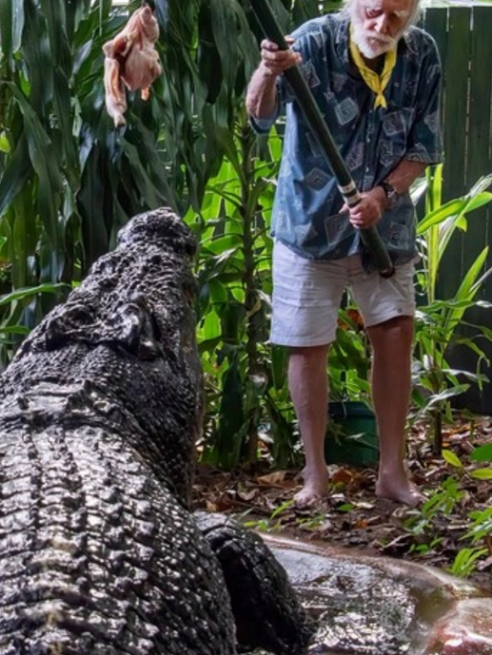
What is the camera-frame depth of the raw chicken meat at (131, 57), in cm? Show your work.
Opposite edges: (146, 4), (115, 125)
Actual span parallel to the image plane ~ 35.0 cm
Span in the image = sqrt((146 - 115)**2 + (125 - 4)**2) = 125 px
Focal length ~ 1260 px
Depth = focal length * actual span / span in the image = 1260 * 35.0 / 125 = 352.8 cm
